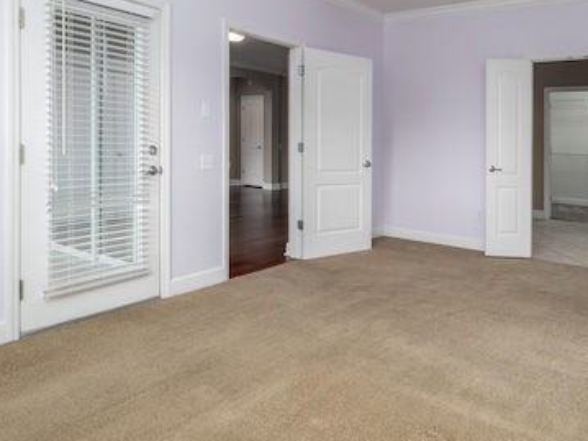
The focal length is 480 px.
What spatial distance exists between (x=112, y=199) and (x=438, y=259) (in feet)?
10.3

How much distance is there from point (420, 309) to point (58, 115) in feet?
8.89

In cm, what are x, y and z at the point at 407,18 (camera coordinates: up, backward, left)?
(251, -565, -142)

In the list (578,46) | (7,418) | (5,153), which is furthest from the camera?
(578,46)

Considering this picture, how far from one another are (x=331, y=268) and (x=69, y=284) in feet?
7.31

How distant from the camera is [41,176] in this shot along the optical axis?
3.12m

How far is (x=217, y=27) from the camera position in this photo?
3.96 m

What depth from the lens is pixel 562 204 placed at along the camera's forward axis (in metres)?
9.11

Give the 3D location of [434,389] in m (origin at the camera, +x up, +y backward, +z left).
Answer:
(-0.81, -2.34, -0.69)

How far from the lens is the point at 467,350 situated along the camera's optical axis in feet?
9.07

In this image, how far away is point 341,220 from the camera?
5217mm

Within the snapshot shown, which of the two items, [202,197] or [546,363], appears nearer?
[546,363]

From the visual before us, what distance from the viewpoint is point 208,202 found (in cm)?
410

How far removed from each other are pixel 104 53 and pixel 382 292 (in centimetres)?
266

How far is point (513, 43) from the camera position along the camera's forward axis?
4.88 m

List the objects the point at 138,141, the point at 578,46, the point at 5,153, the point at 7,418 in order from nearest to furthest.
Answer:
1. the point at 7,418
2. the point at 5,153
3. the point at 138,141
4. the point at 578,46

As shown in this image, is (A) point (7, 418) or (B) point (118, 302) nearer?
(A) point (7, 418)

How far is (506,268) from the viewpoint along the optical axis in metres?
4.56

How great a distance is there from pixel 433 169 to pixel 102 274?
381 cm

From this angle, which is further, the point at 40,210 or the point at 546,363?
the point at 40,210

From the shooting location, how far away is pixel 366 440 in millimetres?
1982

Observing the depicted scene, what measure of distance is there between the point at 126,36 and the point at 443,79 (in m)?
3.59

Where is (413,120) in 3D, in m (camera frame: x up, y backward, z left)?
(1.26, -5.79, -1.51)
